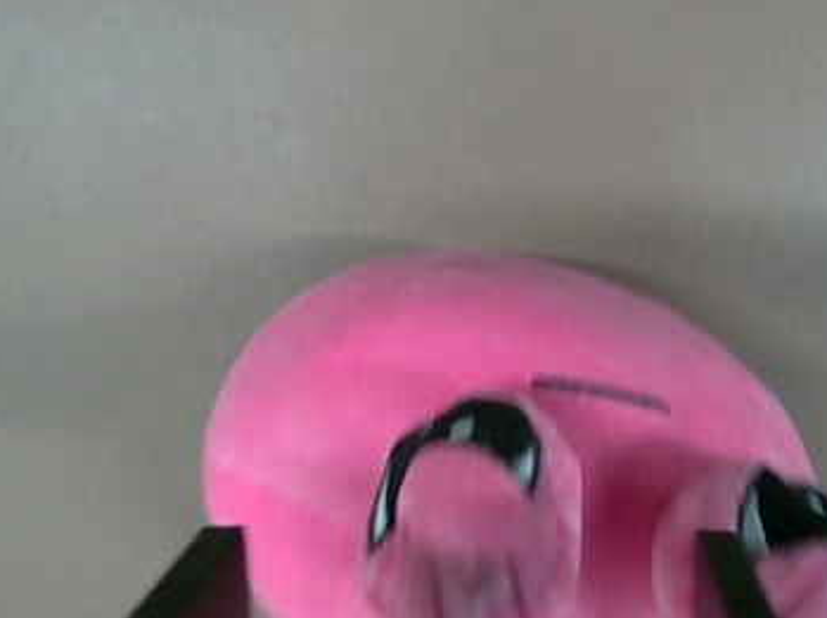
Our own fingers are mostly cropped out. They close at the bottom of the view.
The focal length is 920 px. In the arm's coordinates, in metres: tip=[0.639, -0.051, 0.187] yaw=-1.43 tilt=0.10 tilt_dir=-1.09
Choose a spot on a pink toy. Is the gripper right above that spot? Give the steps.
Pink toy: pixel (475, 453)
Where the gripper would land: (467, 579)
Gap right in the image ≈ 0.002 m
Gap up in the image ≈ 0.022 m
Image right, in the arm's axes = (cos(yaw), sin(yaw)) = (cos(-1.43), sin(-1.43)) = (0.140, -0.990)
Image up, in the arm's axes = (-sin(yaw), cos(yaw)) = (0.990, 0.140)
Move = gap right * image right + gap up * image up = 0.002 * (0.140, -0.990) + 0.022 * (0.990, 0.140) = (0.022, 0.001) m
New position = tip + move = (0.639, -0.051) + (0.022, 0.001) = (0.661, -0.050) m
Distance to move = sqrt(0.022^2 + 0.001^2) = 0.022 m
Lined up (within 0.02 m)? 0.022 >= 0.02, so no
